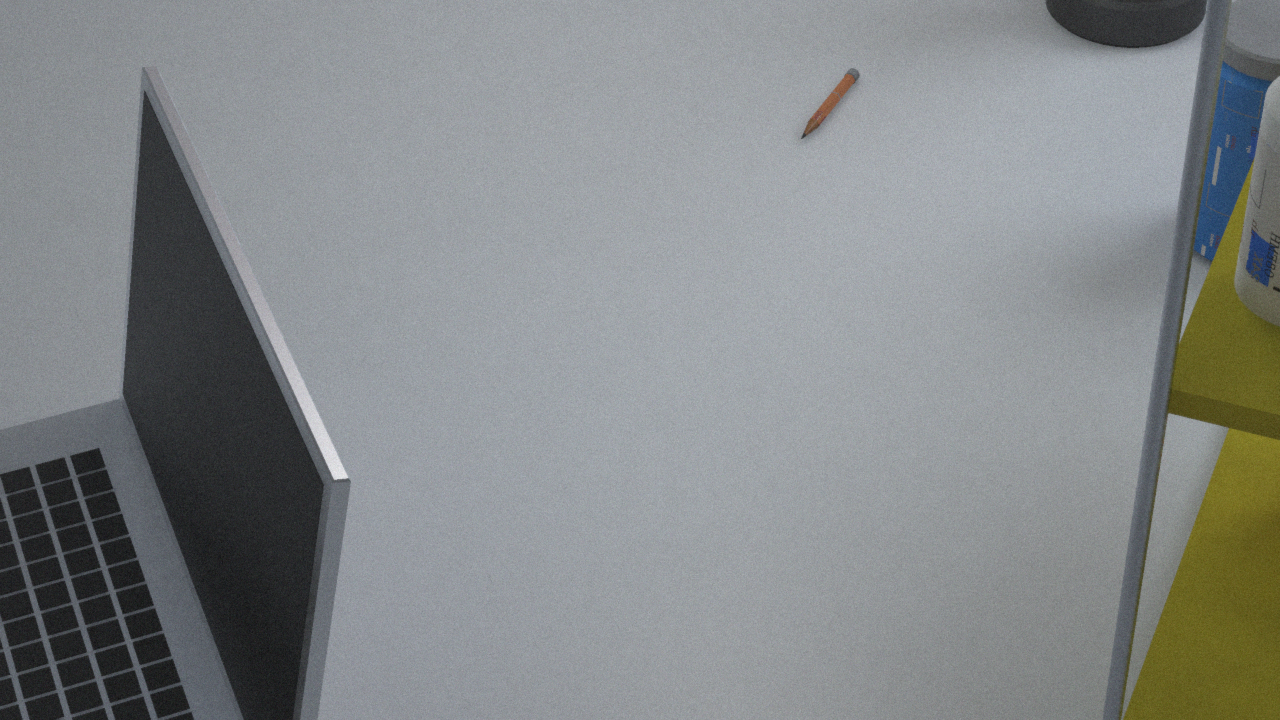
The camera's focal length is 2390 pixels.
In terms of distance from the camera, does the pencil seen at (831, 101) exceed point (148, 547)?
yes
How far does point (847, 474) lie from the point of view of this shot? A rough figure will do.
1.3 metres
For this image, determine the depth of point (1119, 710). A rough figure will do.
1.1 metres
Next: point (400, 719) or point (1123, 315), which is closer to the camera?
point (400, 719)
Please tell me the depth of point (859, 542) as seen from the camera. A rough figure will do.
1.2 metres
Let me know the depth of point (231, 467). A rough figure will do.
1.1 metres
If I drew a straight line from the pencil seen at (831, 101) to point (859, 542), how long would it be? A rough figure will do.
0.4 metres
